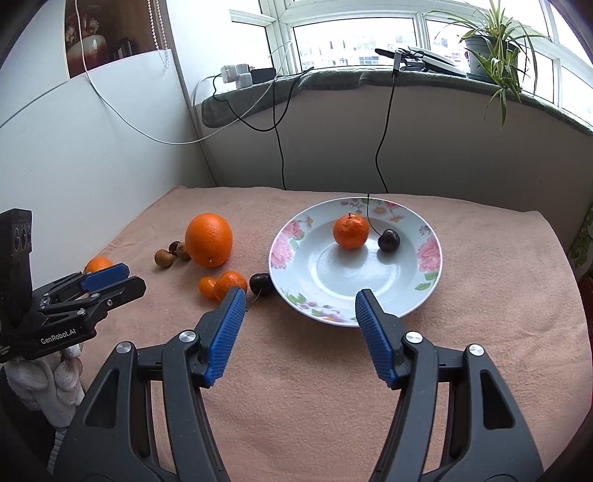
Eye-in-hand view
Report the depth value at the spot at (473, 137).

Roughly 32.2 centimetres from the viewpoint.

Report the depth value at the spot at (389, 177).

Roughly 44.7 centimetres from the viewpoint.

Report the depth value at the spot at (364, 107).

Roughly 38.0 centimetres from the viewpoint.

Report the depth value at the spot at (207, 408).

Roughly 14.3 centimetres from the viewpoint.

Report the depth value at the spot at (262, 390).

Roughly 15.4 centimetres from the viewpoint.

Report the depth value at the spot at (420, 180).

Roughly 42.3 centimetres from the viewpoint.

